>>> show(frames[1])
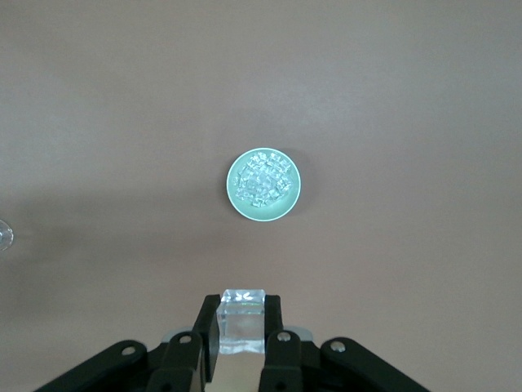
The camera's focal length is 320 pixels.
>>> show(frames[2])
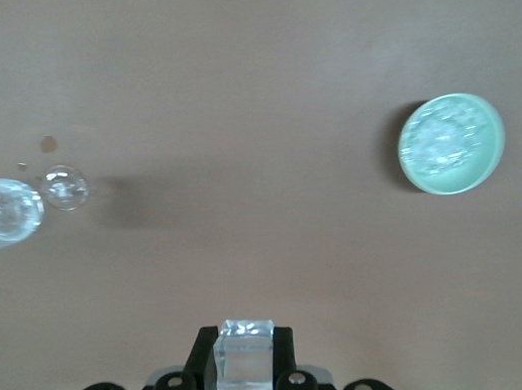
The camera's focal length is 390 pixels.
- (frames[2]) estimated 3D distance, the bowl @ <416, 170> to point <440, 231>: 11.7 centimetres
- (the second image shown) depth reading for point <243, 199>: 59.6 centimetres
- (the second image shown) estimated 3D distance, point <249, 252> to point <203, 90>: 25.4 centimetres
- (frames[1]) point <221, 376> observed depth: 70.7 centimetres
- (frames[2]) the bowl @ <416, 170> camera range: 55.0 centimetres
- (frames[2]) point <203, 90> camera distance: 56.3 centimetres
